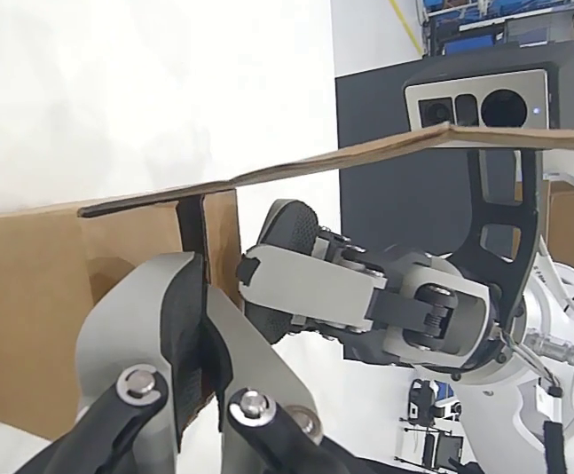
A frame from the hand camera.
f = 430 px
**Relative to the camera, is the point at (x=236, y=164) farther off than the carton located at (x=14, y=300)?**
Yes.

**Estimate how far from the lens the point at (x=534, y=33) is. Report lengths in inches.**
Estimated at 271.1in.

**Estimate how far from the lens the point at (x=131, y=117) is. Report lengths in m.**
Maybe 0.230m.

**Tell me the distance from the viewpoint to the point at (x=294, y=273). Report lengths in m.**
Looks like 0.148m.

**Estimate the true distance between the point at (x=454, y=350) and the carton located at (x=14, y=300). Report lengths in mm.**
Best guess: 177mm.

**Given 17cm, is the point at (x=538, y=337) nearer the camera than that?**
No.

